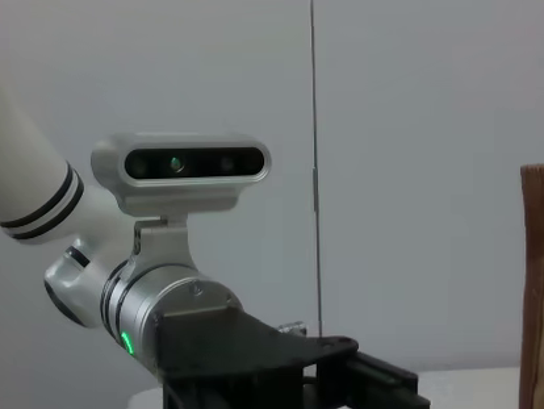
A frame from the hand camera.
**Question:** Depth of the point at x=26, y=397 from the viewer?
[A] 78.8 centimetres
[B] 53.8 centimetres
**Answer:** A

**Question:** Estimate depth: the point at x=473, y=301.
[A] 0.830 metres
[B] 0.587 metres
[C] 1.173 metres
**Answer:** A

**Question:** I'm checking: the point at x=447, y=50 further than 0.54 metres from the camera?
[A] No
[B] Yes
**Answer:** B

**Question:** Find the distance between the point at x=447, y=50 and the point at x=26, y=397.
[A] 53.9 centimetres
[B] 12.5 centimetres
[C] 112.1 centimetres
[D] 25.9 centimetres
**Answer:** A

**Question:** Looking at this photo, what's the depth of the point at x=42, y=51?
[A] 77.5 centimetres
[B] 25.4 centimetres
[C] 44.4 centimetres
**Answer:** A

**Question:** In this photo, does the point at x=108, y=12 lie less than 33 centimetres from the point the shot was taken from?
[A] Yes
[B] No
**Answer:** B

